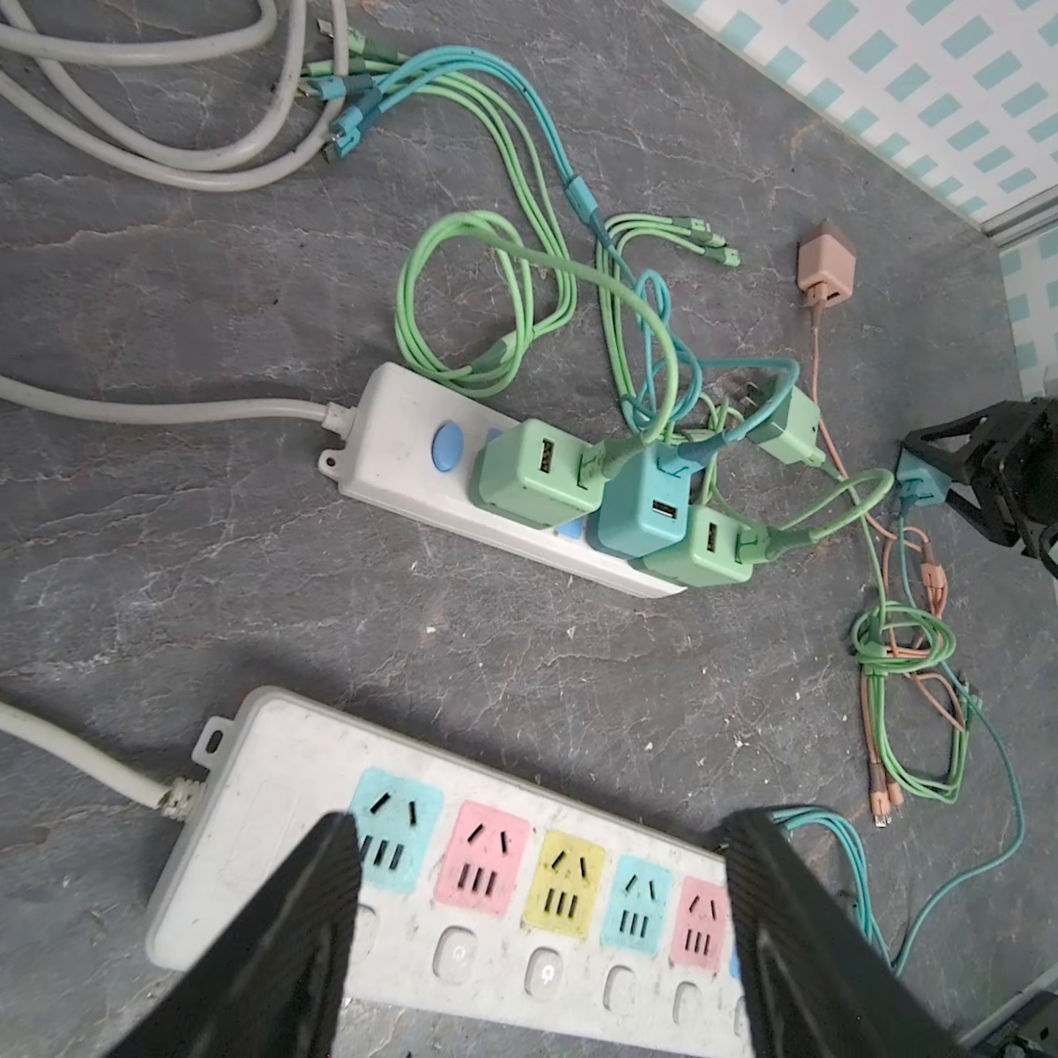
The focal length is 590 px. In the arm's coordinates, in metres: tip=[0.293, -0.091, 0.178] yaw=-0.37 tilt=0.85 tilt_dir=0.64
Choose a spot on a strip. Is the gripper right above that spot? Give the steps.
Strip: at (279, 826)
Where the gripper would land: (327, 746)
Offset right in the picture ≈ -0.013 m
Offset up in the picture ≈ -0.023 m
Picture right, in the arm's axes = (cos(yaw), sin(yaw)) = (cos(-0.37), sin(-0.37)) = (0.932, -0.362)
Picture up, in the arm's axes = (-sin(yaw), cos(yaw)) = (0.362, 0.932)
Move = offset right × picture right + offset up × picture up = -0.013 × (0.932, -0.362) + (-0.023) × (0.362, 0.932) = (-0.020, -0.017) m
Goal = tip + move = (0.293, -0.091) + (-0.020, -0.017) = (0.273, -0.108) m
Distance to move = √((-0.020)² + (-0.017)²) = 0.026 m
Lined up (within 0.02 m)? 0.026 ≥ 0.02, so no
